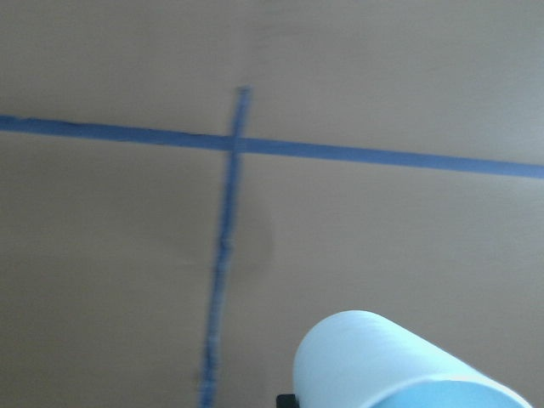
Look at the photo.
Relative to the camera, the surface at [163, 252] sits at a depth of 0.256 m.
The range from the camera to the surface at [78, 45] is 0.243 m.
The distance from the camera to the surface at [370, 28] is 0.270 m.
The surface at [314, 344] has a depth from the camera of 0.178 m.
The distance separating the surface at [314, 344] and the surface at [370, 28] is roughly 0.211 m.
